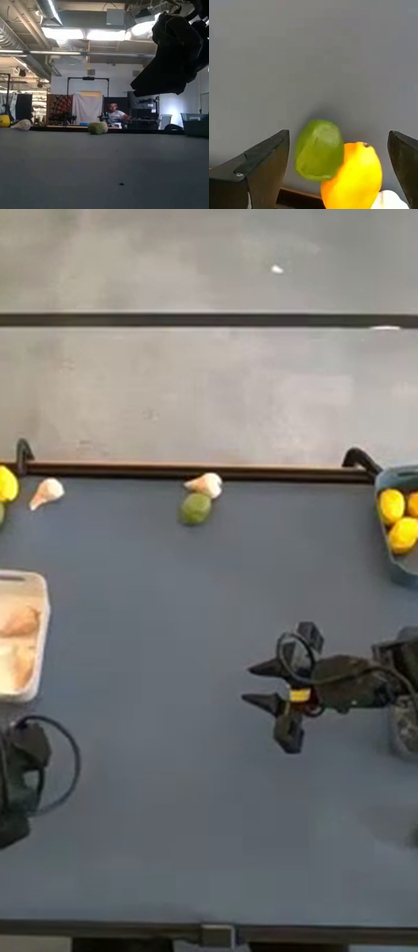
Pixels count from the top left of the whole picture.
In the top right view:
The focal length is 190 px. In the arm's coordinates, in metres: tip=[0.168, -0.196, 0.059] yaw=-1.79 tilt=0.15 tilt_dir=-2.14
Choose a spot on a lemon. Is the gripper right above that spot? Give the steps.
Lemon: at (354, 175)
Where the gripper would land: (315, 95)
Gap right in the image ≈ 0.030 m
Gap up in the image ≈ -0.064 m
Image right, in the arm's axes = (cos(yaw), sin(yaw)) = (cos(-1.79), sin(-1.79)) = (-0.217, -0.976)
Image up, in the arm's axes = (-sin(yaw), cos(yaw)) = (0.976, -0.217)
Move = gap right · image right + gap up · image up = 0.030 · (-0.217, -0.976) + (-0.064) · (0.976, -0.217) = (-0.069, -0.015) m
New position = tip + move = (0.168, -0.196) + (-0.069, -0.015) = (0.099, -0.211) m
Length of the move = √((-0.069)² + (-0.015)²) = 0.071 m
Lined up (within 0.02 m)? 0.071 ≥ 0.02, so no
